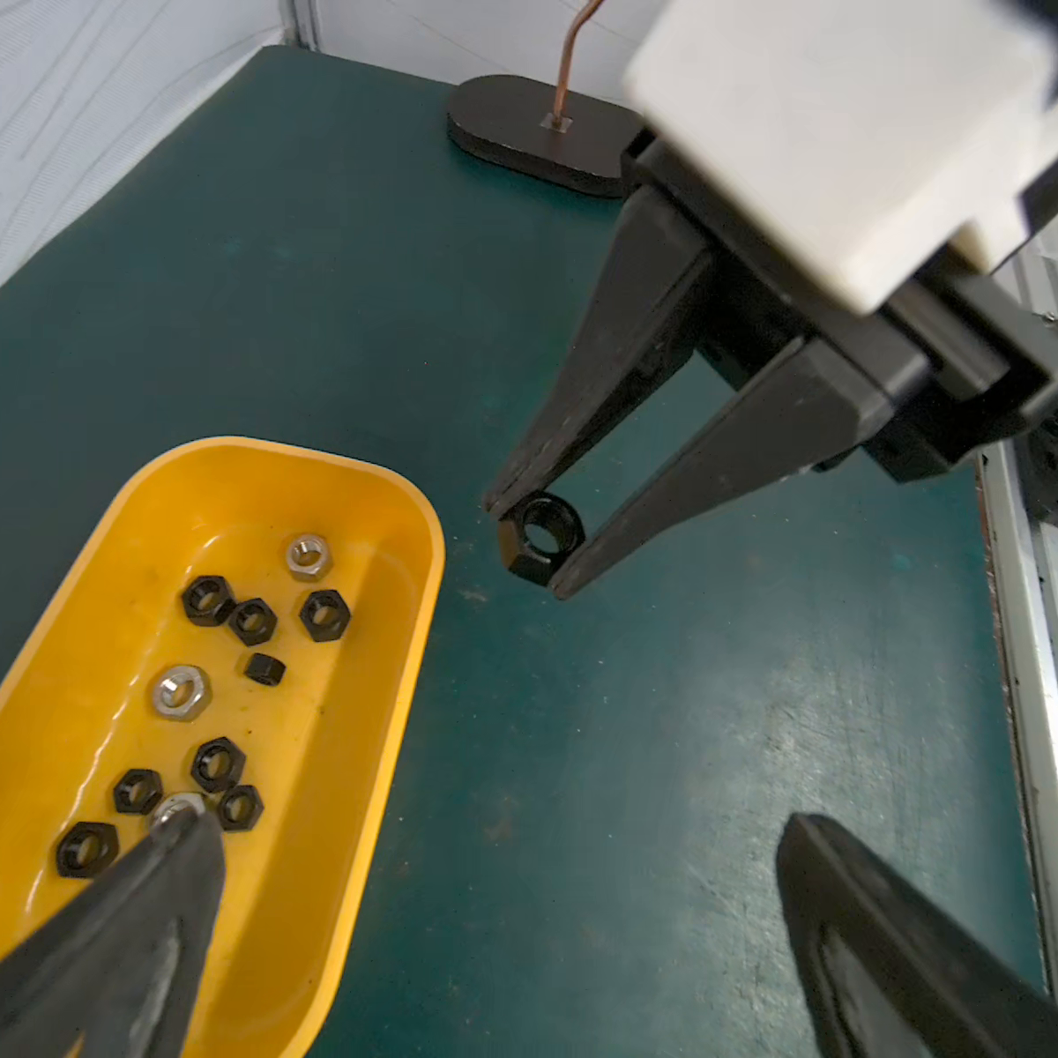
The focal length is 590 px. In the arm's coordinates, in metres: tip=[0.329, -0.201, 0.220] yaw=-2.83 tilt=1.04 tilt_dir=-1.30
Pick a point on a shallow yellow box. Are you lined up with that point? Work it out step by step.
Shallow yellow box: at (359, 732)
Going straight down, the gripper lands at: (470, 890)
Gap right in the picture ≈ -0.058 m
Gap up in the picture ≈ 0.065 m
Picture right, in the arm's axes = (cos(yaw), sin(yaw)) = (cos(-2.83), sin(-2.83)) = (-0.952, -0.307)
Picture up, in the arm's axes = (-sin(yaw), cos(yaw)) = (0.307, -0.952)
Move = gap right × picture right + gap up × picture up = -0.058 × (-0.952, -0.307) + 0.065 × (0.307, -0.952) = (0.075, -0.044) m
New position = tip + move = (0.329, -0.201) + (0.075, -0.044) = (0.404, -0.245) m
Length of the move = √(0.075² + (-0.044)²) = 0.087 m
Lined up (within 0.02 m)? 0.087 ≥ 0.02, so no
